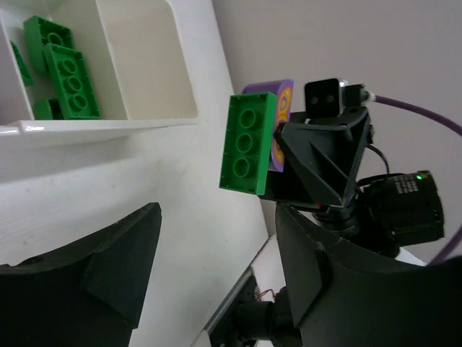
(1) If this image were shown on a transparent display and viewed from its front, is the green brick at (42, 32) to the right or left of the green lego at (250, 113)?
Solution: left
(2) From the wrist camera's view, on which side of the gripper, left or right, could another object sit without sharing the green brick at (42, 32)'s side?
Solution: right
